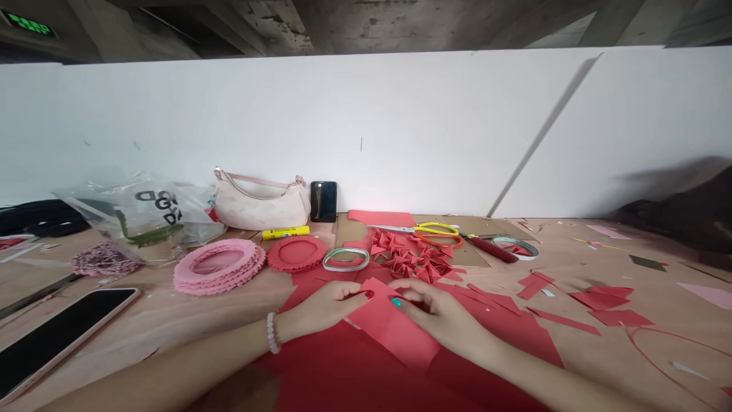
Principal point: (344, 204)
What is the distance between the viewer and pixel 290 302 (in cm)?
29.0

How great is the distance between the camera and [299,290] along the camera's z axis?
31.2 cm

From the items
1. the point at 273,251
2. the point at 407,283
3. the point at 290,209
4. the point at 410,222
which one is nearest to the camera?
the point at 407,283

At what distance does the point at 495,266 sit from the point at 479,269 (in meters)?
0.043

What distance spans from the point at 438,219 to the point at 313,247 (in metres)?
0.394

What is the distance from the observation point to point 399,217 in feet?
1.789

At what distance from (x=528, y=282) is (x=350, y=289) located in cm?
34.5

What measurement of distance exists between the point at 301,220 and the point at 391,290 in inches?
12.05

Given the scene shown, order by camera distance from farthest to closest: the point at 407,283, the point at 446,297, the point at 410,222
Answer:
1. the point at 410,222
2. the point at 407,283
3. the point at 446,297

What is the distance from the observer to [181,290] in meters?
0.304

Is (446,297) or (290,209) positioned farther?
(290,209)

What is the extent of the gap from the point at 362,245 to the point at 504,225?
1.481 feet

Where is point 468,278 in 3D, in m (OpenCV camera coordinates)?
(0.233, 0.185, 0.336)

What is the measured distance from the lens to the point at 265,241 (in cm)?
46.0

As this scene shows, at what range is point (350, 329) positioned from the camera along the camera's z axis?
0.244 meters

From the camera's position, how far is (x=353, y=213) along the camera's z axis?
1.853 feet

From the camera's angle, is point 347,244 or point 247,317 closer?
point 247,317

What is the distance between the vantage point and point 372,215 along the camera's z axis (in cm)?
54.8

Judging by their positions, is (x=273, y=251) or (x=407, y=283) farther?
(x=273, y=251)

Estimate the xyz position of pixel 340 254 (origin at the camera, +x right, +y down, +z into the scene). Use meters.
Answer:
(-0.007, 0.151, 0.403)

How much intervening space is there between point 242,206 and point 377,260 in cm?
37.7

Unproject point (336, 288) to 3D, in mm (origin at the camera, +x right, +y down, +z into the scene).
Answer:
(-10, 154, 248)

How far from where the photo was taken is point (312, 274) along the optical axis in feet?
1.141
